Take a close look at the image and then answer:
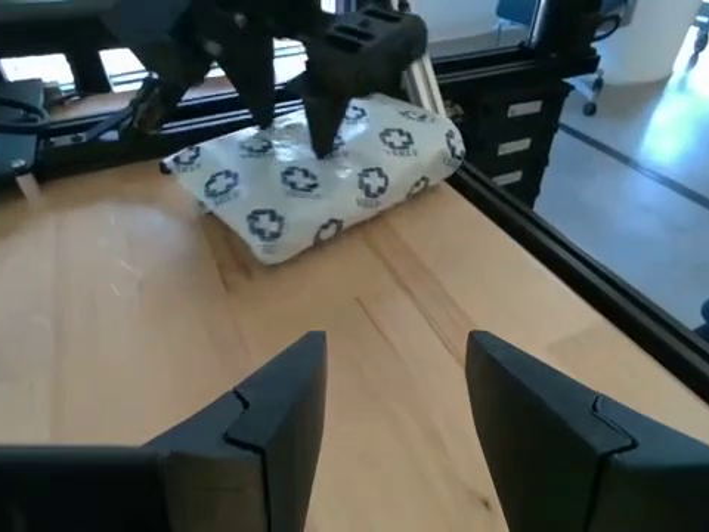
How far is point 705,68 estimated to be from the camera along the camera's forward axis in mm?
3122

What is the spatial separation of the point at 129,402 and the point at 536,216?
11.04 inches

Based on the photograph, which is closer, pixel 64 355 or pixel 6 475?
pixel 6 475

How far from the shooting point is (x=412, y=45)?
0.790ft

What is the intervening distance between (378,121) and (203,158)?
0.427ft

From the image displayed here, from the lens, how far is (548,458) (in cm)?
6.9

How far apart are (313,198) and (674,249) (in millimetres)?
1817

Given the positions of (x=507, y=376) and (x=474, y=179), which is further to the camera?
(x=474, y=179)

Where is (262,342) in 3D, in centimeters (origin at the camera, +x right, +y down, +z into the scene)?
(-4.9, 4.0, 25.3)

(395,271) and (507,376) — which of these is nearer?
(507,376)

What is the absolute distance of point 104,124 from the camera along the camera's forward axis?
39.1 cm

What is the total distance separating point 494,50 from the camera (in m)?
0.550

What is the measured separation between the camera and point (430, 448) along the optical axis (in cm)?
20.9

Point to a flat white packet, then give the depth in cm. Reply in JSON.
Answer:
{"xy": [321, 176], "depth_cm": 30.8}

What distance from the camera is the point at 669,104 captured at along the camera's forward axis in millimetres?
2683

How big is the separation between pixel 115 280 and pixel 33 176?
149 millimetres

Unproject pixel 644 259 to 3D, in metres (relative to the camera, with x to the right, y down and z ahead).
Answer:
(0.991, -0.022, 1.660)

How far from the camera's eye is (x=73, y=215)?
1.112 feet
